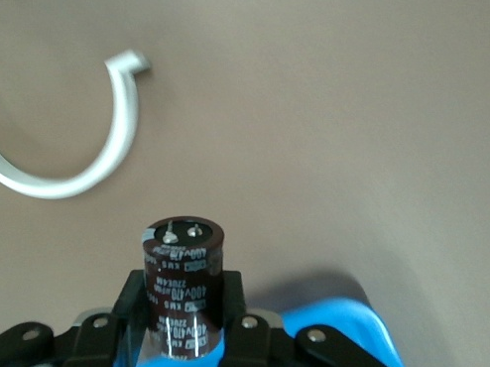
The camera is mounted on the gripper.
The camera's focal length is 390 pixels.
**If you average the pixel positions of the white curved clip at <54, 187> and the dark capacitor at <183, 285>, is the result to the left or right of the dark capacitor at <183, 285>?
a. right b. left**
b

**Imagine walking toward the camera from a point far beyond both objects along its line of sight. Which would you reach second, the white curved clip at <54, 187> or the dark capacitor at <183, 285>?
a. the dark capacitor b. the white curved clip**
a

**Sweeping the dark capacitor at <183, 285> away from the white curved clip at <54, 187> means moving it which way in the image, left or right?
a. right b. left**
a

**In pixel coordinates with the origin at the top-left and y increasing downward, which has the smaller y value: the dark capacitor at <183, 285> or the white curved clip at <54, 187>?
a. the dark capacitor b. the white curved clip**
b

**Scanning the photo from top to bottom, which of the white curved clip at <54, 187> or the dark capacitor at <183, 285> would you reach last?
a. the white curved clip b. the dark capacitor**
b

